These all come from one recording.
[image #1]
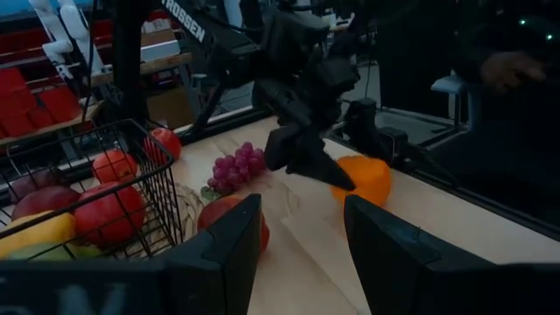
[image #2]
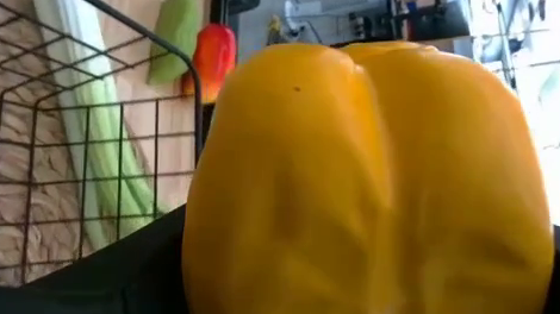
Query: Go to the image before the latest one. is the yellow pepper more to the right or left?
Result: Left
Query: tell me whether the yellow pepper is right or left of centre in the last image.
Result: Right
